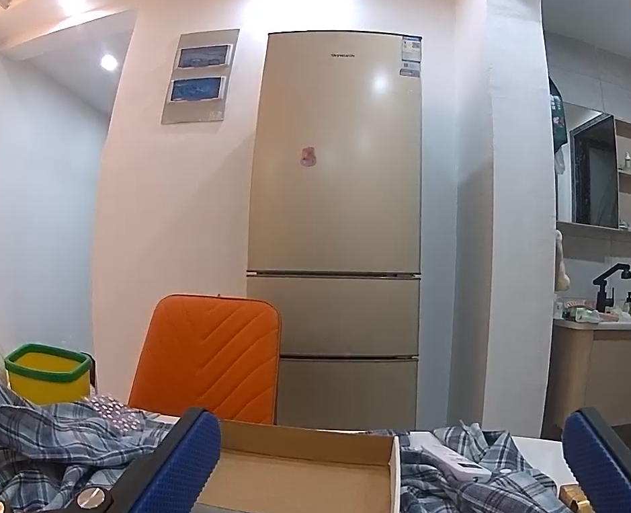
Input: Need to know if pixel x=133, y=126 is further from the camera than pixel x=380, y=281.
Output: yes
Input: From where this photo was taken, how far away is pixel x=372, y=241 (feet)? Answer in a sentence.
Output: The distance from the camera to pixel x=372, y=241 is 4.0 ft.
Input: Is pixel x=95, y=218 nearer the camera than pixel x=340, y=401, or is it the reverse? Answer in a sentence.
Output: In the depth comparison of pixel x=95, y=218 and pixel x=340, y=401, the closer one is pixel x=340, y=401.
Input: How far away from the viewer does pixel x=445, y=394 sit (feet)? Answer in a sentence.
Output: From the viewpoint of this photo, pixel x=445, y=394 is 5.5 ft away.
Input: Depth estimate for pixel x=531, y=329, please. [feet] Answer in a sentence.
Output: Pixel x=531, y=329 lies at roughly 4.1 ft from the camera.
